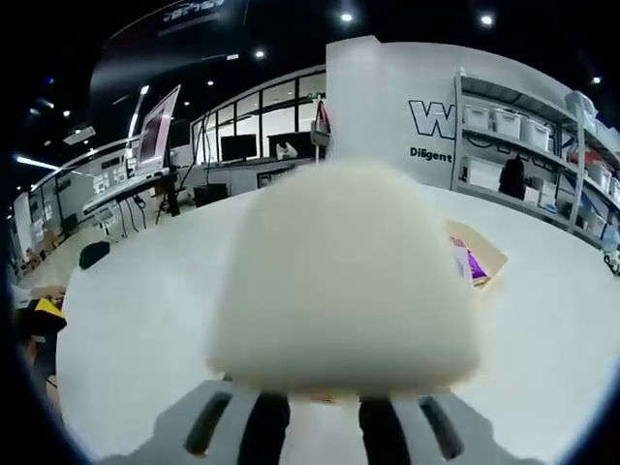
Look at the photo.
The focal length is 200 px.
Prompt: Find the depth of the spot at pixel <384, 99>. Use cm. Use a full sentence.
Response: The range from the camera to the spot at pixel <384, 99> is 188.4 centimetres.

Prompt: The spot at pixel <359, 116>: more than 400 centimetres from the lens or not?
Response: no

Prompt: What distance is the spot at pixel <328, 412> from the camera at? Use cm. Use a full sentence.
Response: The distance between the lens and the spot at pixel <328, 412> is 9.4 centimetres.

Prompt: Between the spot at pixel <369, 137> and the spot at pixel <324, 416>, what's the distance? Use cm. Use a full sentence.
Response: The spot at pixel <369, 137> and the spot at pixel <324, 416> sit about 253.3 centimetres from each other.

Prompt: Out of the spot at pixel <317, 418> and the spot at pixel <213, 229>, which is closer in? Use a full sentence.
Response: Of the spot at pixel <317, 418> and the spot at pixel <213, 229>, nearest the camera position is the spot at pixel <317, 418>.

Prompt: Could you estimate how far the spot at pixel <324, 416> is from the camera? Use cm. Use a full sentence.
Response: The z-distance from the camera to the spot at pixel <324, 416> is 9.2 centimetres.

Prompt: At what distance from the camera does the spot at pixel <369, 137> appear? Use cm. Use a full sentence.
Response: As far as I can tell, the spot at pixel <369, 137> is 213.7 centimetres from the camera.

